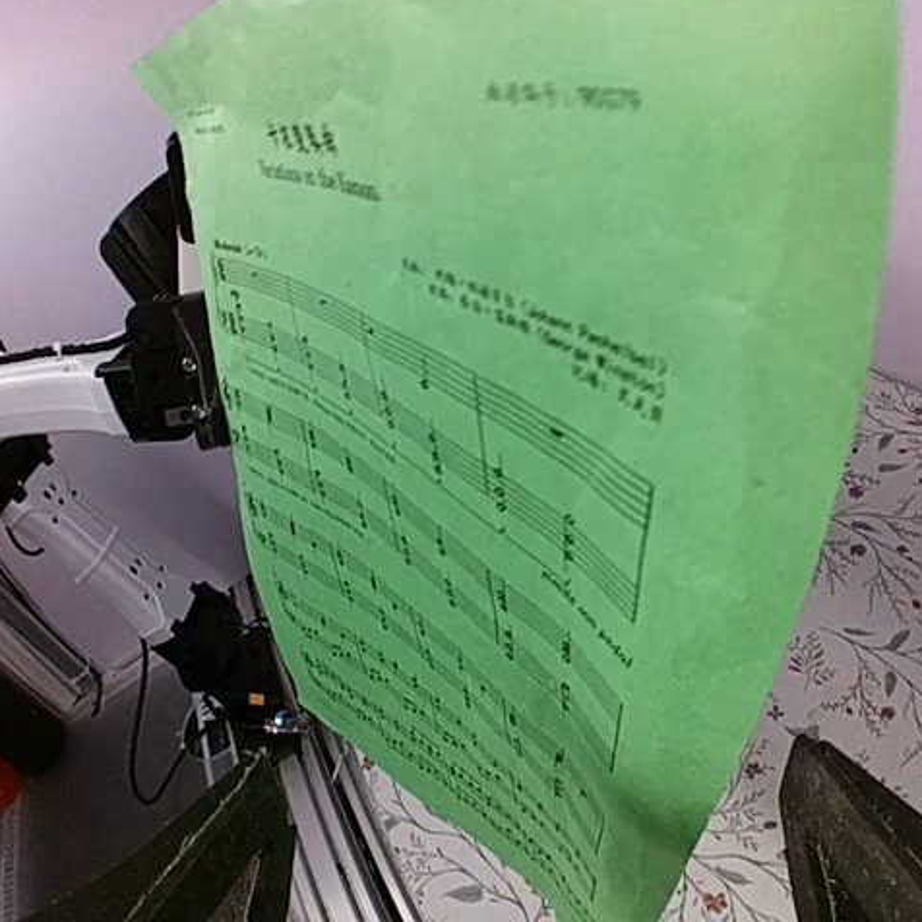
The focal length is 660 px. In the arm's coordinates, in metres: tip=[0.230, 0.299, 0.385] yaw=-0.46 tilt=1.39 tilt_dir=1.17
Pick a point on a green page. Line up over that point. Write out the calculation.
Green page: pixel (492, 390)
Spot straight below the gripper: below the image
Offset right in the image ≈ 0.008 m
Offset up in the image ≈ 0.044 m
Image right, in the arm's axes = (cos(yaw), sin(yaw)) = (cos(-0.46), sin(-0.46)) = (0.896, -0.444)
Image up, in the arm's axes = (-sin(yaw), cos(yaw)) = (0.444, 0.896)
Move = offset right × image right + offset up × image up = 0.008 × (0.896, -0.444) + 0.044 × (0.444, 0.896) = (0.027, 0.036) m
Goal = tip + move = (0.230, 0.299) + (0.027, 0.036) = (0.257, 0.335) m
Length of the move = √(0.027² + 0.036²) = 0.045 m
Already lined up (within 0.02 m)? 0.045 ≥ 0.02, so no
